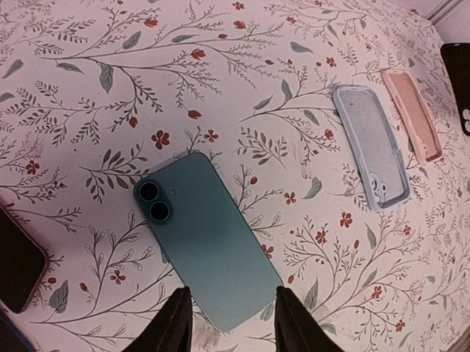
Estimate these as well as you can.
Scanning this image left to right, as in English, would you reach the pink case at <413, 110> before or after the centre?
after

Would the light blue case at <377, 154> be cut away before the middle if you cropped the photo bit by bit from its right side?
yes

